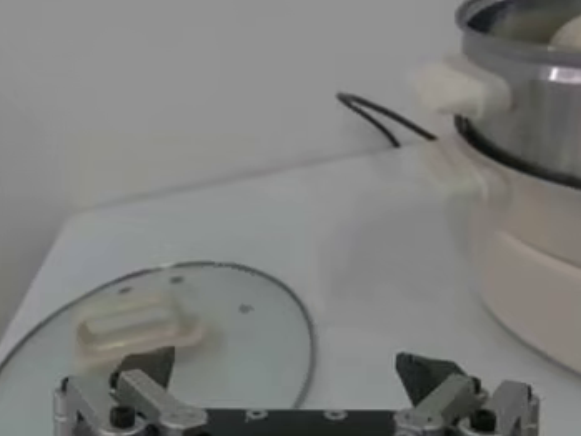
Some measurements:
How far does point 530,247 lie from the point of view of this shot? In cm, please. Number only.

36.0

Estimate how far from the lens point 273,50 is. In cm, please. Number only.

65.7

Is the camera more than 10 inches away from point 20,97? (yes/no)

Yes

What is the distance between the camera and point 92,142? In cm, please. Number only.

69.4

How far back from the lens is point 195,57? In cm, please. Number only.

65.3

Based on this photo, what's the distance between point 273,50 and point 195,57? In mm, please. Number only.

94

